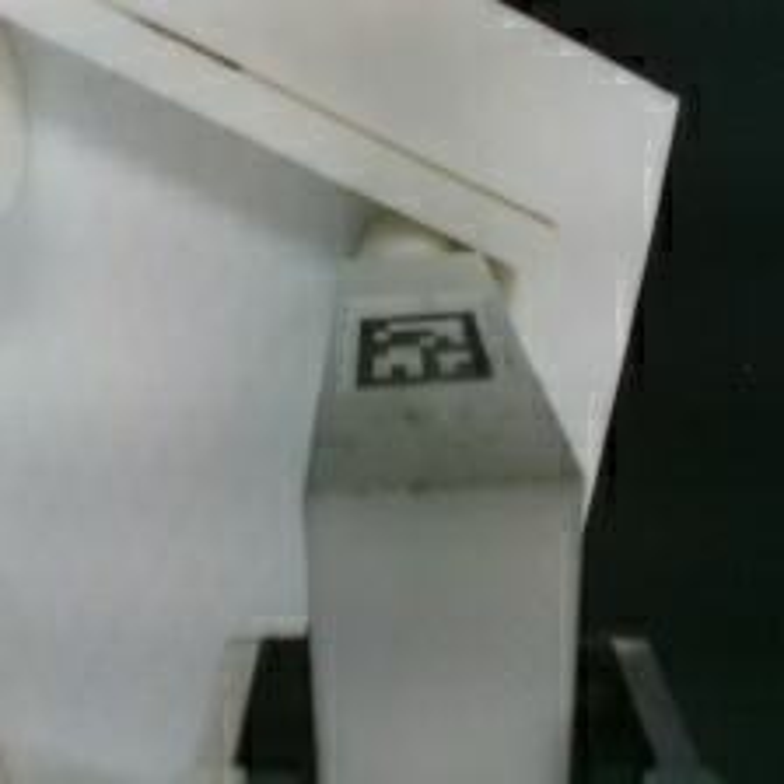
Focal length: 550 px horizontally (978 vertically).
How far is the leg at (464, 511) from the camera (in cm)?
6.0
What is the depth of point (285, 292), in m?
0.153
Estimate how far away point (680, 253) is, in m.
0.156
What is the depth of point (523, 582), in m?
0.062
